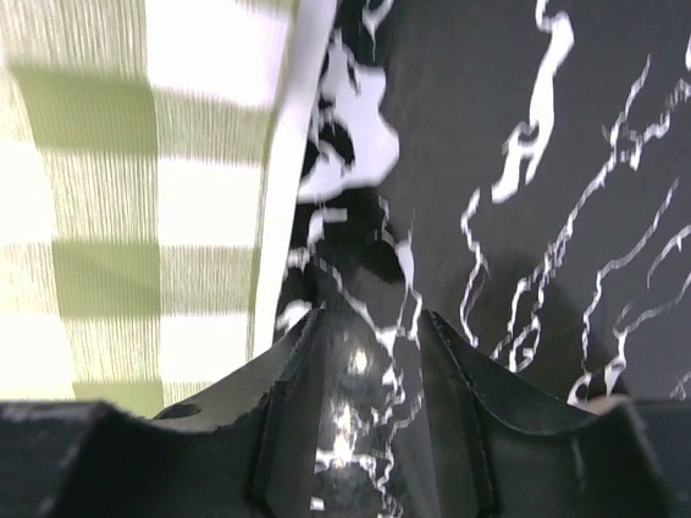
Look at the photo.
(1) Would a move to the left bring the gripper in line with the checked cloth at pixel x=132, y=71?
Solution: Yes.
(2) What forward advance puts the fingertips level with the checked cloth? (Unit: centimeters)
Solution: About 1.7 cm.
